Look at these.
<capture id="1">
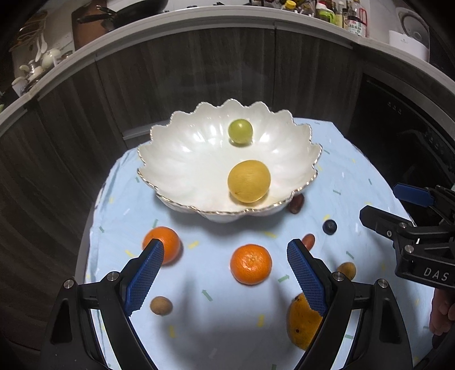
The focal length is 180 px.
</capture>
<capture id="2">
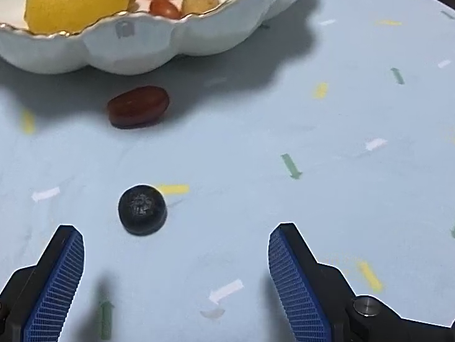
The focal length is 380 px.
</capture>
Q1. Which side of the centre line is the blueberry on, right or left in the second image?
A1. Left.

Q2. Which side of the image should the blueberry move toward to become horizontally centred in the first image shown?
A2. Left.

